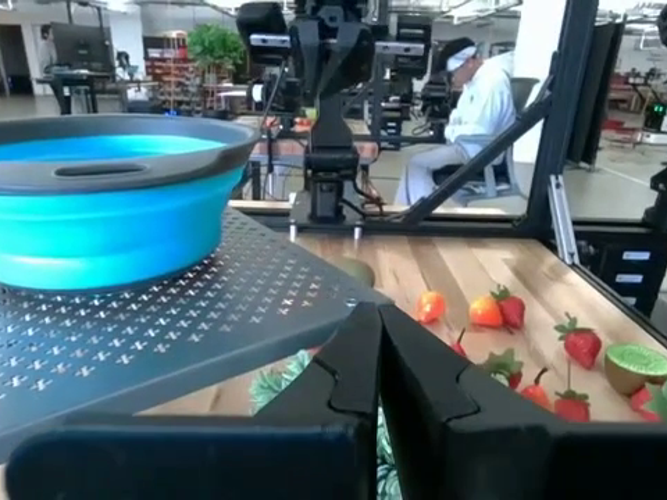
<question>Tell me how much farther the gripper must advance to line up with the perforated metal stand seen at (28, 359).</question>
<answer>about 8.0 cm</answer>
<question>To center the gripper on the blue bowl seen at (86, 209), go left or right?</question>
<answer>left</answer>
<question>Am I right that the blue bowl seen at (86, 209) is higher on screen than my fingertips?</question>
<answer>yes</answer>
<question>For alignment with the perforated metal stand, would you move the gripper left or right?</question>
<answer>left</answer>
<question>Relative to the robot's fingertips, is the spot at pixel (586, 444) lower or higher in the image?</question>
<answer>lower</answer>
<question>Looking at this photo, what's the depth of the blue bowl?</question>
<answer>about 21.2 cm</answer>
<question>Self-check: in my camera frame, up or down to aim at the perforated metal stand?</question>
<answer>down</answer>
